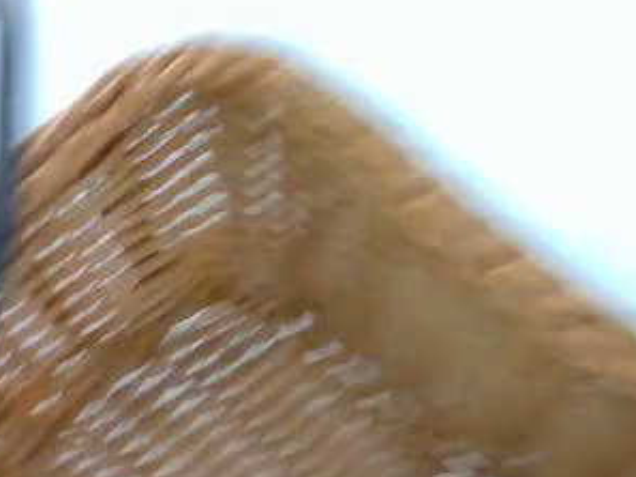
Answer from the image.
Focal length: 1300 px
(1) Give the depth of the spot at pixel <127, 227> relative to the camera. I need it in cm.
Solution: 39.1
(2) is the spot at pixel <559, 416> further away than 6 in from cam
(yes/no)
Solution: Yes
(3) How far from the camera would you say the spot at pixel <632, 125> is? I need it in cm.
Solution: 45.9
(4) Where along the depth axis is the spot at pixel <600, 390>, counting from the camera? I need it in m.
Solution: 0.339
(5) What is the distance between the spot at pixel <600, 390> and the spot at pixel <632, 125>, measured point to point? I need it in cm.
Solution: 14.9
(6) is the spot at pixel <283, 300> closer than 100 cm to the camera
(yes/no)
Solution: Yes
